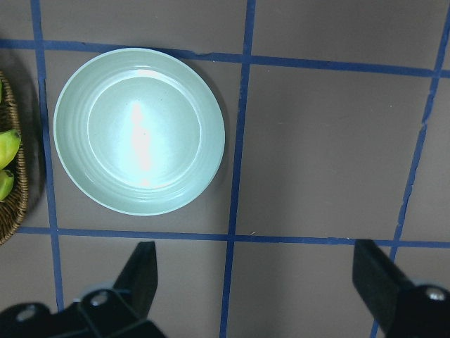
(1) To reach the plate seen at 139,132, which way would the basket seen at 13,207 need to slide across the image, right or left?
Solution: Right.
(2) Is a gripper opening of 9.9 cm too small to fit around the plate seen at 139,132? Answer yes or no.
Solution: Yes.
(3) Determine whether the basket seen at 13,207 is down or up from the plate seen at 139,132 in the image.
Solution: Down.
